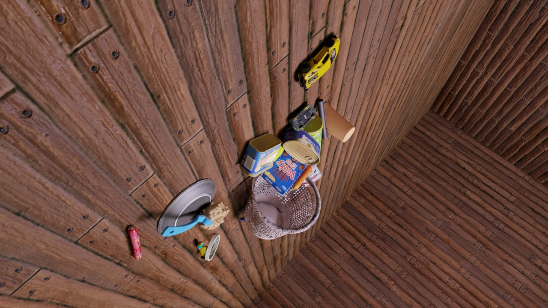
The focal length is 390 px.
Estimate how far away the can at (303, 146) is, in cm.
115.0
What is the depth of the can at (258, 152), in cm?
102.8
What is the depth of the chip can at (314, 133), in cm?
124.3
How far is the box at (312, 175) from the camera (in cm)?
137.1
